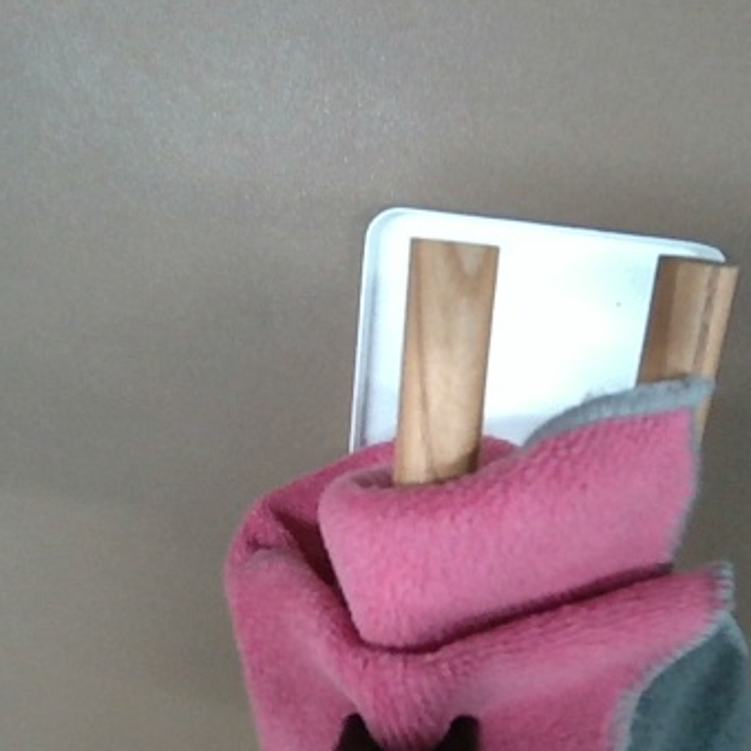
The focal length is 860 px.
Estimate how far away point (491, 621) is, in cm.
14.8
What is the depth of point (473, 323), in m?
0.138
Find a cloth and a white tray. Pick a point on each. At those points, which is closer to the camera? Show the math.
Cloth: at (513, 597), depth ≈ 14.7 cm
White tray: at (573, 288), depth ≈ 25.5 cm
Depths: 14.7 < 25.5
Answer: cloth
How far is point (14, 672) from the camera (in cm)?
31.8
